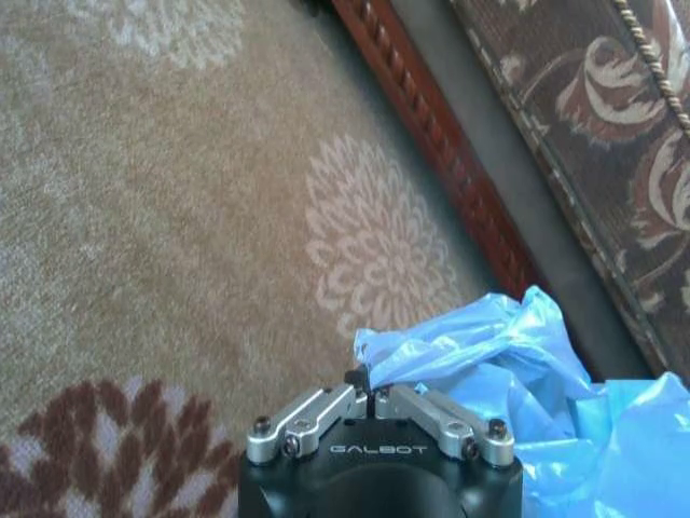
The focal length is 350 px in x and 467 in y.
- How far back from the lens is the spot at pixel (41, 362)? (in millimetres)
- Depth: 272 mm.
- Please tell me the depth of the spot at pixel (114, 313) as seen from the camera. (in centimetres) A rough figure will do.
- 32 cm or so.
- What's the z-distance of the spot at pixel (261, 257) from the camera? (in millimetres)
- That's 456 mm.
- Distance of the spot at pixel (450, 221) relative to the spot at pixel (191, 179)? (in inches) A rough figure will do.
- It's about 26 in.
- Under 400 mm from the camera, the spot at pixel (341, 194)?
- no
